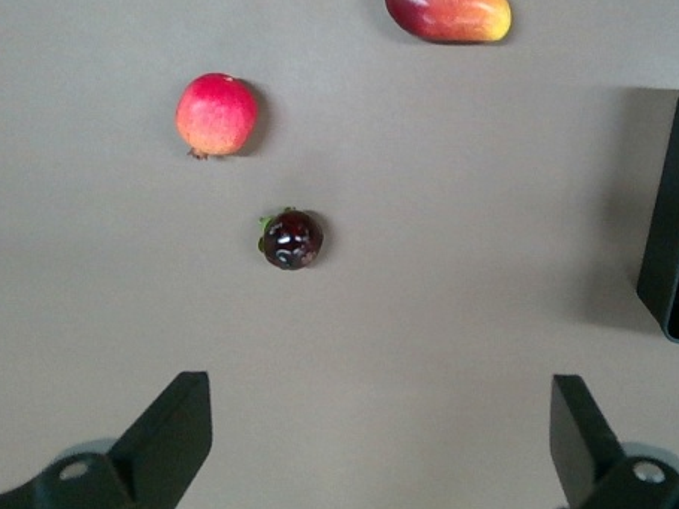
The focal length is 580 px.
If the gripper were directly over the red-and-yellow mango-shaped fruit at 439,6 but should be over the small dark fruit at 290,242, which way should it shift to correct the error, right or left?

left

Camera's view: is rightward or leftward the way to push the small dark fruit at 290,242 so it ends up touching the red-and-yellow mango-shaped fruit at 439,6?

rightward

